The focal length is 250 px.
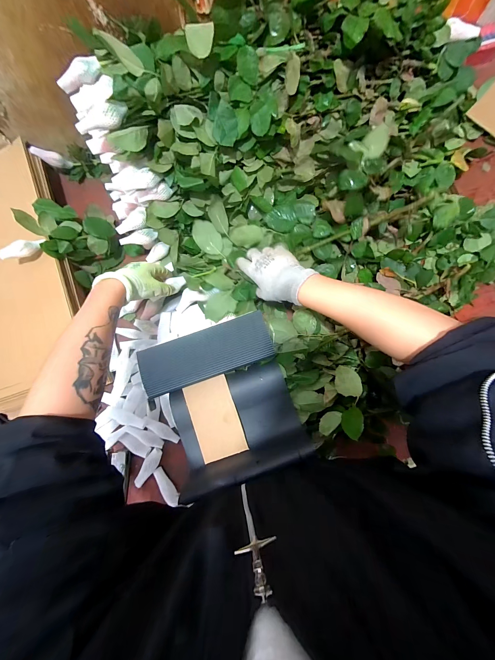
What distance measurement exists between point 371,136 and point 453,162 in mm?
246

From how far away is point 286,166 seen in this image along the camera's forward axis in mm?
528

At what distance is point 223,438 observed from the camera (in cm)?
43.5

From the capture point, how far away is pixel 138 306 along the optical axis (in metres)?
0.591

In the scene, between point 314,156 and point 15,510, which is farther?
point 314,156

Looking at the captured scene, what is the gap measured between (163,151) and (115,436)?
57.7cm

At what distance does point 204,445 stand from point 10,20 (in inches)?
31.60

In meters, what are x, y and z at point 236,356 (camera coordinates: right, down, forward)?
(-0.017, 0.043, 0.407)

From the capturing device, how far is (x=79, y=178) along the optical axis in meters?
0.652

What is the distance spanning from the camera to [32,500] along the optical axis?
0.198 m

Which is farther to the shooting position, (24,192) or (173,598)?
(24,192)

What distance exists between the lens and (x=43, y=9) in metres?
0.423

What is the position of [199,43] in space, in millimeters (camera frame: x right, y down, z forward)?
(-71, -423, 367)

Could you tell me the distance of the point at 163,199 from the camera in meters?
0.497

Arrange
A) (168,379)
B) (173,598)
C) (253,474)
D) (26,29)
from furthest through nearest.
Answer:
(26,29), (168,379), (253,474), (173,598)

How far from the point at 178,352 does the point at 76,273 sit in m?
0.349

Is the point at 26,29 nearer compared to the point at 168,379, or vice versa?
the point at 168,379

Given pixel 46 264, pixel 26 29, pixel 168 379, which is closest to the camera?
pixel 168 379

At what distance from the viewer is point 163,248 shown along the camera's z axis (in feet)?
1.862

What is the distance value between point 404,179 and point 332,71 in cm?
26.2

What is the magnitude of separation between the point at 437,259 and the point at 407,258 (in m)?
0.128

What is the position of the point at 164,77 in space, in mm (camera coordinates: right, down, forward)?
(-126, -386, 379)

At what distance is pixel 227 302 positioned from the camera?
51.2 cm
